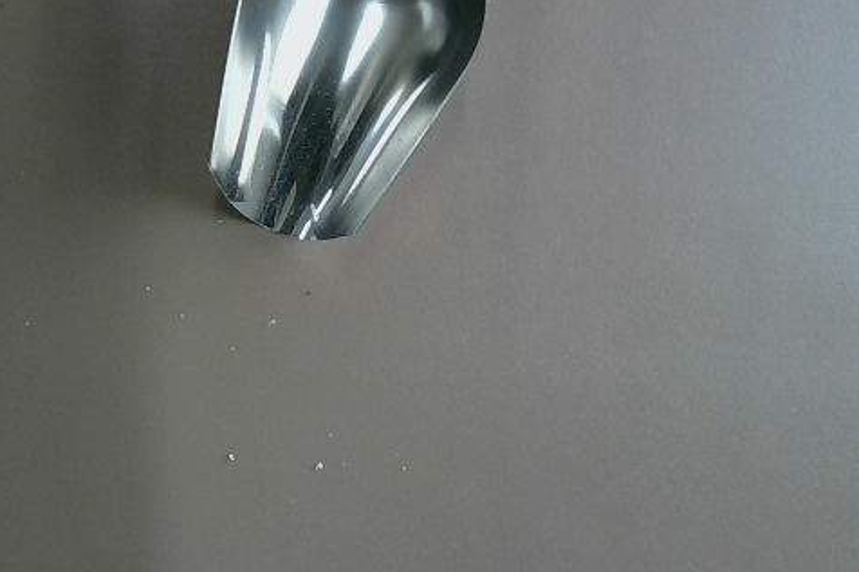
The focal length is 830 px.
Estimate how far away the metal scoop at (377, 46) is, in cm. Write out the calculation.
Real span ≈ 9.6 cm
Endpoints: (236, 15), (467, 67)
Span in the image = sqrt((467 - 236)^2 + (67 - 15)^2) = 237 px
Distance from the camera = focal length * real span / span in the image = 830 * 9.6 / 237 = 33.6 cm
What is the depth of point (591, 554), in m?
0.383
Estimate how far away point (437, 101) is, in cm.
34.6
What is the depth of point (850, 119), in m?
0.388
